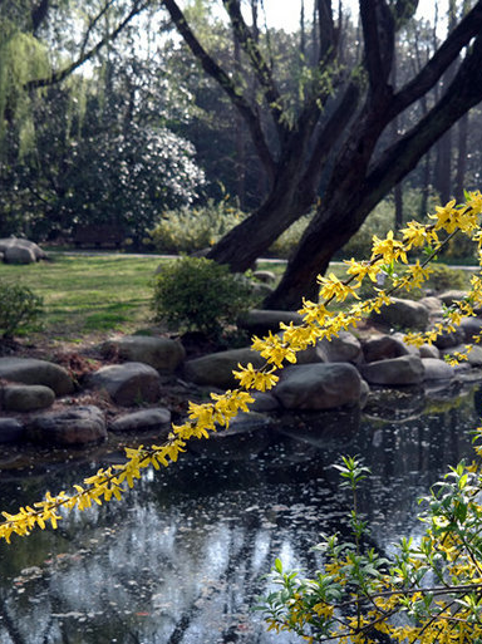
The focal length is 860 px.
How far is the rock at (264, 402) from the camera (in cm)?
979.7
